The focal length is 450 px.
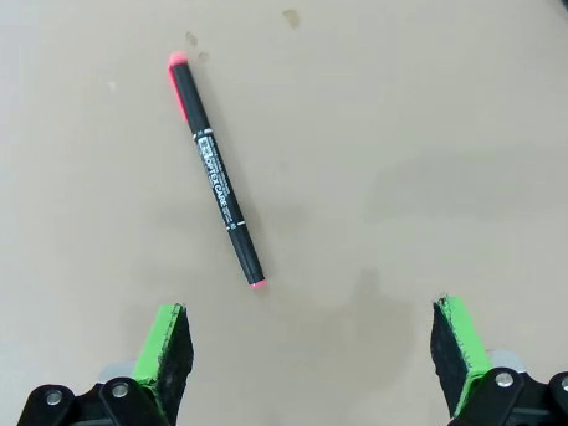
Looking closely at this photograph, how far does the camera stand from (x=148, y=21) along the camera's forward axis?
241 mm

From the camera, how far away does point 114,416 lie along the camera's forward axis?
0.288 ft

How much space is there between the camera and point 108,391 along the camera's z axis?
0.095 m

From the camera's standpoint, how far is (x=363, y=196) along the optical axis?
233 mm

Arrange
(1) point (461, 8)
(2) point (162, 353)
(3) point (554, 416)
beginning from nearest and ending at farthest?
(3) point (554, 416) → (2) point (162, 353) → (1) point (461, 8)

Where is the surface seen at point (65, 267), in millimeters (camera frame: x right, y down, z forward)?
(-131, 34, 248)

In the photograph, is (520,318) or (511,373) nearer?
(511,373)

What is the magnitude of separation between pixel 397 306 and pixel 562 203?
113 mm

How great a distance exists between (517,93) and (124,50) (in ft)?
0.750

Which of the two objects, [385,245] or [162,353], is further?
[385,245]

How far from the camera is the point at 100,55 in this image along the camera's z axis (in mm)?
244

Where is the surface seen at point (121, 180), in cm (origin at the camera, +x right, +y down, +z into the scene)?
(-9.2, -1.8, 24.4)

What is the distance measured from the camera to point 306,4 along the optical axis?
23.3 centimetres

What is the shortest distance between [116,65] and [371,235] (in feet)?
0.574

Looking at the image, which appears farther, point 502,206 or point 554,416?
point 502,206

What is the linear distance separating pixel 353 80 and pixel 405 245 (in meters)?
0.092

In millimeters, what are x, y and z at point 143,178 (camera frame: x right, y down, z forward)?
(-78, -19, 242)

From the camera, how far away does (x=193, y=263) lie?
0.241 meters

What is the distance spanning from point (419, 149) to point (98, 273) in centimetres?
19.3

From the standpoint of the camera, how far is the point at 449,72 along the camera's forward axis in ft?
0.746

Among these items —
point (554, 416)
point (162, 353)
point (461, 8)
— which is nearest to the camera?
point (554, 416)

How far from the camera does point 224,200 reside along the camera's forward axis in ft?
0.759

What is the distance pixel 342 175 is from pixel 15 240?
204 mm
